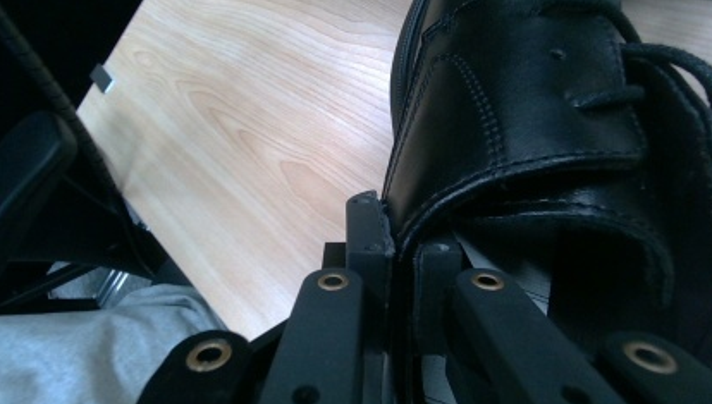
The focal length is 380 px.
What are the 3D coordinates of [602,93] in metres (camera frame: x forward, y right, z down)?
(0.079, 0.053, -0.023)

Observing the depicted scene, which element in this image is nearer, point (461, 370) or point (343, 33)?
point (461, 370)

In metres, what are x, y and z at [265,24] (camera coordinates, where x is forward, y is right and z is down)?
(0.345, -0.083, -0.164)

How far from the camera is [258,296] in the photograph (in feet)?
0.924

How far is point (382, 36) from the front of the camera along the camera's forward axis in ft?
0.935

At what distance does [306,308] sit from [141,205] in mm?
362

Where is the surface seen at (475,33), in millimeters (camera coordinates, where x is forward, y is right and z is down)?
(97, 31, -44)

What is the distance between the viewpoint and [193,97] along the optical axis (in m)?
0.367

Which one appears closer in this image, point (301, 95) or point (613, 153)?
point (613, 153)

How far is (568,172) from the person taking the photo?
0.076 metres

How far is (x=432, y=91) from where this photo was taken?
0.323 feet

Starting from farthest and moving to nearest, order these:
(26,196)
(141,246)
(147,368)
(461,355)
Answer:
(141,246) > (26,196) > (147,368) > (461,355)

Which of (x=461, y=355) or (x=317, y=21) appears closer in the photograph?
(x=461, y=355)

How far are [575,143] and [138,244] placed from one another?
20.88 inches

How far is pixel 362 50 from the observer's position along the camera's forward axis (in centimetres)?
29.1

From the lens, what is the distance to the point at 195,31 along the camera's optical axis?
390 millimetres

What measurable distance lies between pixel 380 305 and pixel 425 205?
0.94 inches

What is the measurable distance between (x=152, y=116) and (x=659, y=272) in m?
0.430

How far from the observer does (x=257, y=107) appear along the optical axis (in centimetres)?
32.6

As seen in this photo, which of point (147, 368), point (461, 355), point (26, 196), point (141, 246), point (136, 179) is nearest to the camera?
point (461, 355)

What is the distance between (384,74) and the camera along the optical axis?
0.909 feet

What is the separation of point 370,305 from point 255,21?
13.64 inches

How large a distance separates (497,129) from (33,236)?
0.484m
